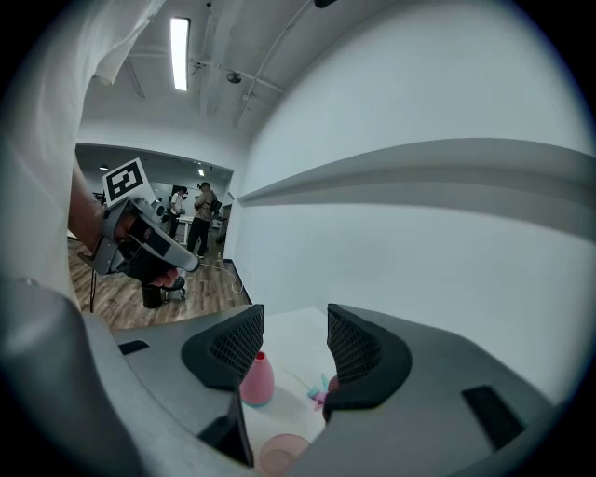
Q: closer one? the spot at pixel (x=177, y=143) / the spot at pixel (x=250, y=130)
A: The spot at pixel (x=177, y=143).
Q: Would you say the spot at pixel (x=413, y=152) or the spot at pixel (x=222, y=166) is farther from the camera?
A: The spot at pixel (x=222, y=166).
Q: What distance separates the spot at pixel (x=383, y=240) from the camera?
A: Around 0.5 m.
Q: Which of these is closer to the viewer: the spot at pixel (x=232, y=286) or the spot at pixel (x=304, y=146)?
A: The spot at pixel (x=304, y=146).
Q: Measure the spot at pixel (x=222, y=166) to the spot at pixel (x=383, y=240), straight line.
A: Around 3.4 m.
